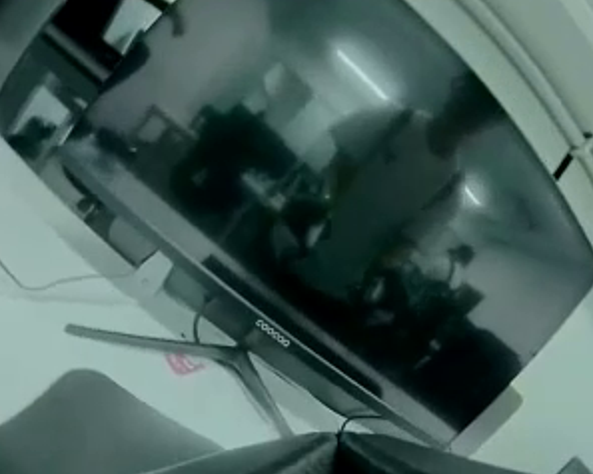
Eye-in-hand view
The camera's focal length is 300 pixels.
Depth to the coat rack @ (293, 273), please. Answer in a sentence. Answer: I can't spot any coat rack.
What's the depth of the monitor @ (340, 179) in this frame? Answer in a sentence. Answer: The monitor @ (340, 179) sits 30.8 cm from the camera.
